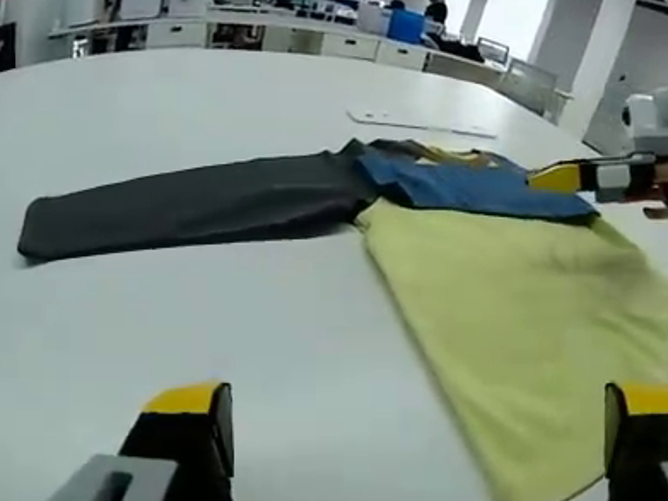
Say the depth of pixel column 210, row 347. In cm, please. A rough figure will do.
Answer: 19 cm.
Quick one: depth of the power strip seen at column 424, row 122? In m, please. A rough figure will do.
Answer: 0.58 m.
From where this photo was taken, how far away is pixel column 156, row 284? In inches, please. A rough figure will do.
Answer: 8 in.
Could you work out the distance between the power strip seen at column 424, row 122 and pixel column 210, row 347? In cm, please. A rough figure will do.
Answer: 53 cm.
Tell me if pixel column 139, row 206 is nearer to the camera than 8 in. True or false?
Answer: False.
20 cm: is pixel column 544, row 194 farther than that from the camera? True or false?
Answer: True.
